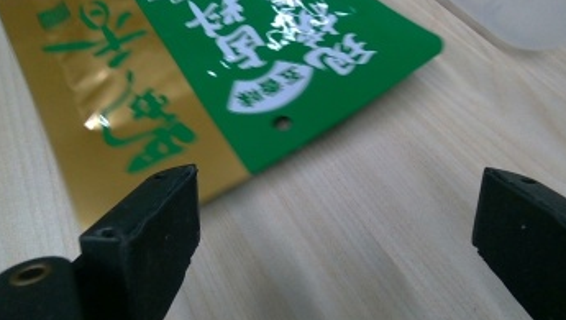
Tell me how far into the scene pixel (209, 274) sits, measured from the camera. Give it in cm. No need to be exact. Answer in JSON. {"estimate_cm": 13}
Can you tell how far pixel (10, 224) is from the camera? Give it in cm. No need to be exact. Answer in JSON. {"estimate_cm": 14}
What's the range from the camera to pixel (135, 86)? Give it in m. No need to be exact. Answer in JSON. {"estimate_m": 0.16}
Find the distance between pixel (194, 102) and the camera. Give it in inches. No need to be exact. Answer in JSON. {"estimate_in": 6}
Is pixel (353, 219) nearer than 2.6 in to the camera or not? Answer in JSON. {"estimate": false}
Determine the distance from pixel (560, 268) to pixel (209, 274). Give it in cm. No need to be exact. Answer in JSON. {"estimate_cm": 10}
